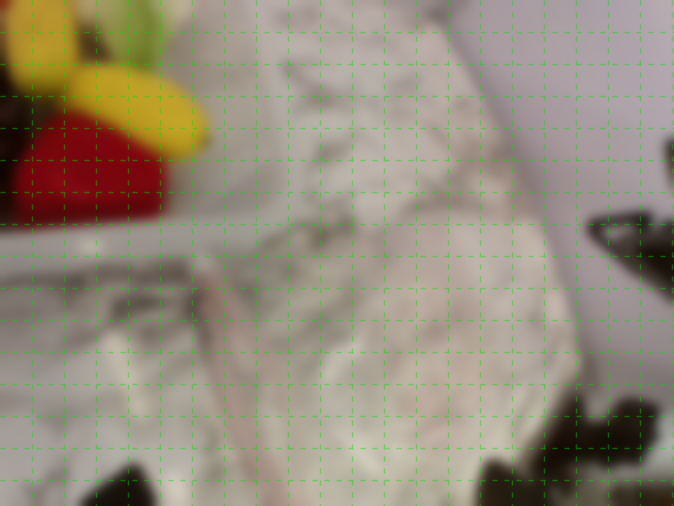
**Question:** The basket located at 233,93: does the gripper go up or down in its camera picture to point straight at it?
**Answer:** Up.

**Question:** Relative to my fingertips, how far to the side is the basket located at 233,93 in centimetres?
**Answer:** 5.0cm left.

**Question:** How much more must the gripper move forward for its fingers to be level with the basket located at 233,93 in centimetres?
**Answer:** 19.4cm.

